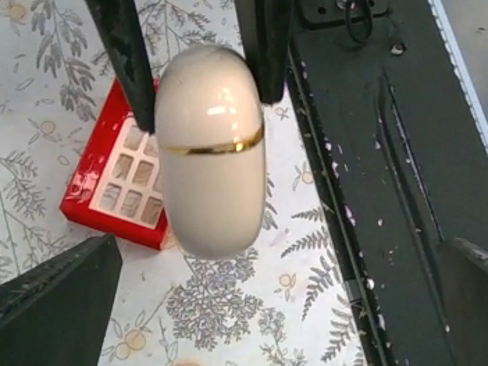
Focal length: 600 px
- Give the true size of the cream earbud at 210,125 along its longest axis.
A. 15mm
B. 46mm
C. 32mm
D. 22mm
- B.
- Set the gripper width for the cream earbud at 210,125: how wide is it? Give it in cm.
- 2.1cm
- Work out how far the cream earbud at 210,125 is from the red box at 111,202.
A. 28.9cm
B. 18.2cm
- A.
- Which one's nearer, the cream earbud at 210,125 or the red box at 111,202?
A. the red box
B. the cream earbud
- B.
